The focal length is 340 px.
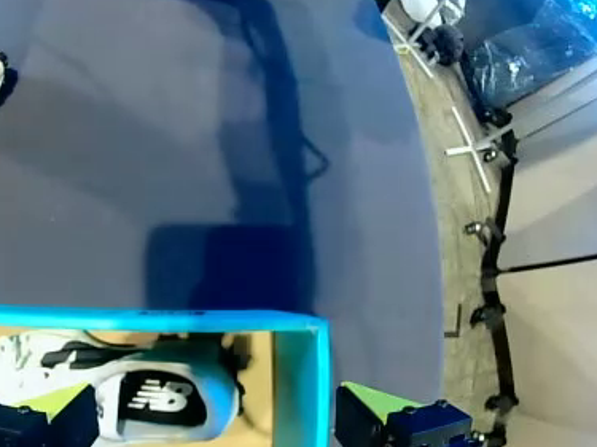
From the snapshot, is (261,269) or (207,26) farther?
(207,26)

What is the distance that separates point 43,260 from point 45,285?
0.030m

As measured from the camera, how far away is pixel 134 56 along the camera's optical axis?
38.3 centimetres

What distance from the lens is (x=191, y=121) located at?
0.381m

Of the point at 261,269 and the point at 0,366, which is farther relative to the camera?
the point at 261,269

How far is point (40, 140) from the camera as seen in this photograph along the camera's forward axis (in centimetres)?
32.1

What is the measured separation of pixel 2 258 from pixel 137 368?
9.39 inches

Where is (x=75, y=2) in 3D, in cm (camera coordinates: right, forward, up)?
(-33.4, 38.1, 39.1)

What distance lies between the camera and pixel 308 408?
23.0 cm

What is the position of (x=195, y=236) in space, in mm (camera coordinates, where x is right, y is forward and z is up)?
(-111, 350, -13)

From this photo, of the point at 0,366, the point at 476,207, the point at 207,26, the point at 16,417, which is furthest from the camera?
the point at 476,207

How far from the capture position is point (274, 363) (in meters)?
0.339

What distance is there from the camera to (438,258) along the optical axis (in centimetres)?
43.8

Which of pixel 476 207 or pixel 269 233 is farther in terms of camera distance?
pixel 476 207

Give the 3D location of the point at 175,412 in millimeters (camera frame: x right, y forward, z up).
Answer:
(-104, 254, -171)

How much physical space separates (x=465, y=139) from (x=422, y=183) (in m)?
1.423

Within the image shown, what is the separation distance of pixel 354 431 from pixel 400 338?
1.085 feet

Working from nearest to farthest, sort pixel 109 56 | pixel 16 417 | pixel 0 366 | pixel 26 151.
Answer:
pixel 16 417, pixel 0 366, pixel 26 151, pixel 109 56

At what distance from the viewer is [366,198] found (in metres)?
0.422

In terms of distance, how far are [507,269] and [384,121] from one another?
1.200 meters

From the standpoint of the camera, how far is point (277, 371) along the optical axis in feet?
1.075

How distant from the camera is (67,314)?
195 mm

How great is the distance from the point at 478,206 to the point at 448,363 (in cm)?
76.4
